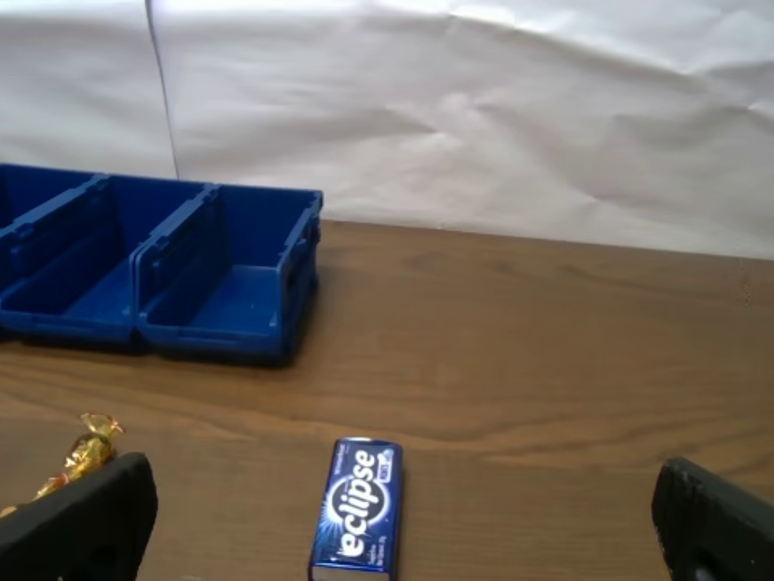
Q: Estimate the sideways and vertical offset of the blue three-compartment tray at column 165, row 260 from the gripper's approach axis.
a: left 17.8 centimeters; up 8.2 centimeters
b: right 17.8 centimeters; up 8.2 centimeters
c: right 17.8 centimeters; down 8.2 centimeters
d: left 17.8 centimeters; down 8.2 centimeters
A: d: left 17.8 centimeters; down 8.2 centimeters
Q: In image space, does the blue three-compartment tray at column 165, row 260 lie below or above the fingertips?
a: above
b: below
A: a: above
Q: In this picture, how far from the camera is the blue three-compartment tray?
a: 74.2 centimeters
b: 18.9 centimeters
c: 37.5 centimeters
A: c: 37.5 centimeters
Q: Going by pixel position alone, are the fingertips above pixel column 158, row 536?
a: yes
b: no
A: a: yes
